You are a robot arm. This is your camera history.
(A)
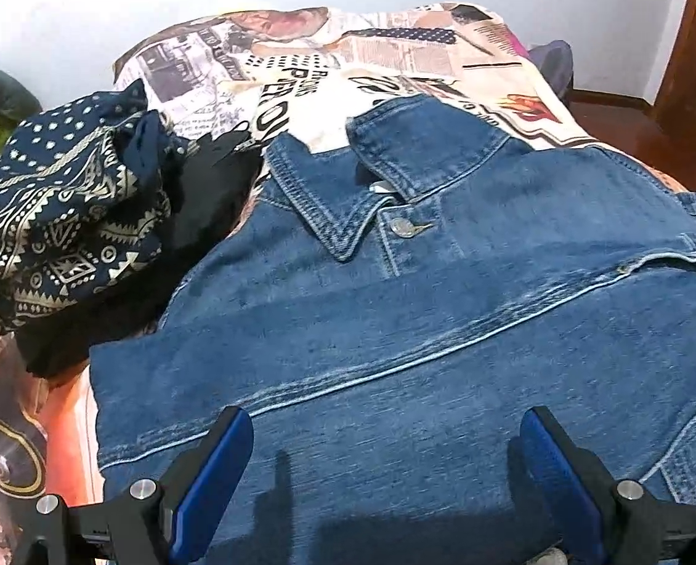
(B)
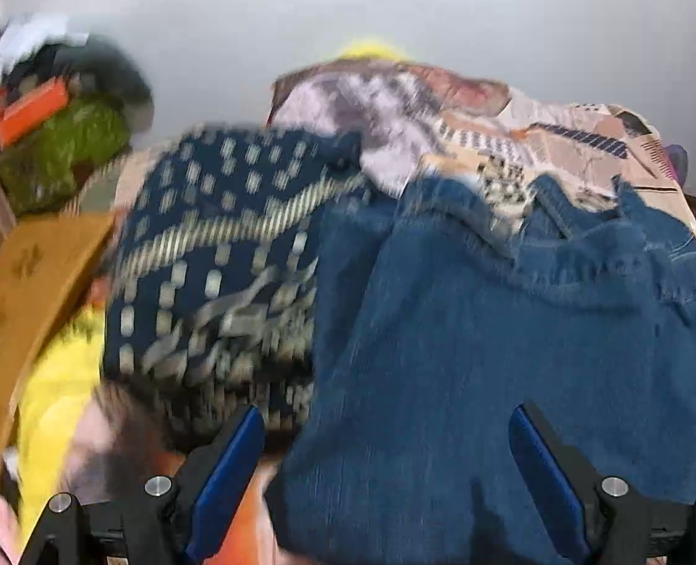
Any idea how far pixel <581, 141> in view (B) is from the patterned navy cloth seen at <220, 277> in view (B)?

594mm

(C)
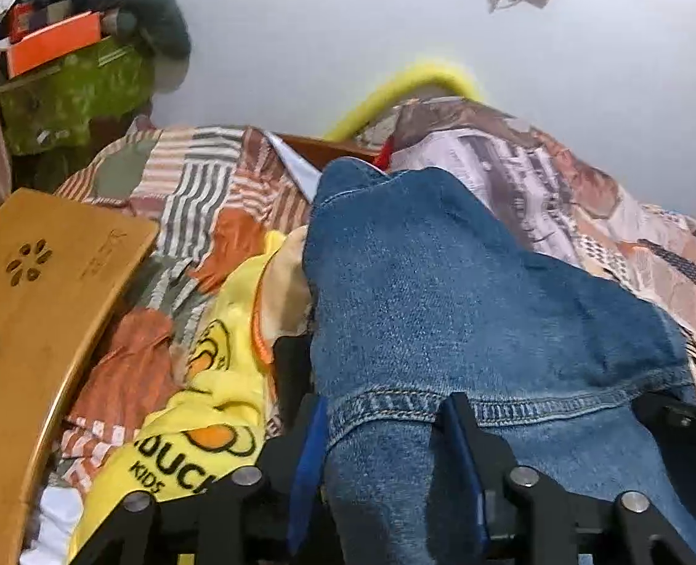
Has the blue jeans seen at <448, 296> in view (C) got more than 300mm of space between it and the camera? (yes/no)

no

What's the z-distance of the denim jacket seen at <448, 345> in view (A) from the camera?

167mm

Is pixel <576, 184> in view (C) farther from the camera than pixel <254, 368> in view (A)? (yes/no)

yes

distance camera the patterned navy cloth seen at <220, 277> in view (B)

171mm

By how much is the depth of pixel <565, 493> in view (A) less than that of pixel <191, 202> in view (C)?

517mm

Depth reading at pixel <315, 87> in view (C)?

1124mm

